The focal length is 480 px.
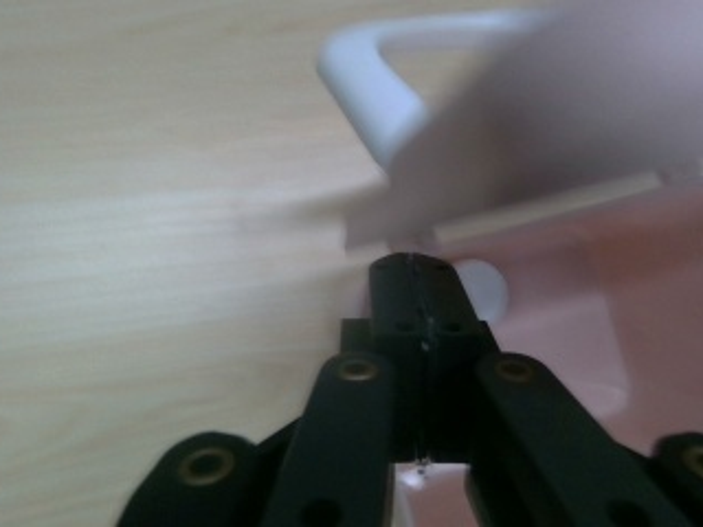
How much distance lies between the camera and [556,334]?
0.349 meters

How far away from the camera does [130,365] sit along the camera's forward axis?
29.8cm

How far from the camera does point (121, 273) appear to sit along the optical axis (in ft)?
0.989

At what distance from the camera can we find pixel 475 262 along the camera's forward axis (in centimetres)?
33.7

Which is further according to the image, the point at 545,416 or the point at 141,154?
the point at 141,154

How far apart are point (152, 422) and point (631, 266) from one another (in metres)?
0.339

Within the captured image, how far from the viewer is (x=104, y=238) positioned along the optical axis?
0.987 feet

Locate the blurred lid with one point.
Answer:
(609, 113)

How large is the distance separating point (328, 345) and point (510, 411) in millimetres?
261

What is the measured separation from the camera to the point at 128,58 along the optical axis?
31.2 cm

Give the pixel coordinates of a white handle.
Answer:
[370,99]

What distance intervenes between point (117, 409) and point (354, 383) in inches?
10.84

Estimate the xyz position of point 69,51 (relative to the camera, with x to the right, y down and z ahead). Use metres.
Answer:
(-0.179, -0.135, 0.306)

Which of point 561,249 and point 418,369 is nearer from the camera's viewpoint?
point 418,369

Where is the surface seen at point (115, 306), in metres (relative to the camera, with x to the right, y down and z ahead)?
(-0.147, 0.027, 0.299)

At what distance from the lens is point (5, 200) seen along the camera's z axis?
292mm

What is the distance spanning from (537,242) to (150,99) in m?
0.286

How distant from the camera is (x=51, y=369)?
0.289 m

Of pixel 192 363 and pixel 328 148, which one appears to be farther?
pixel 328 148
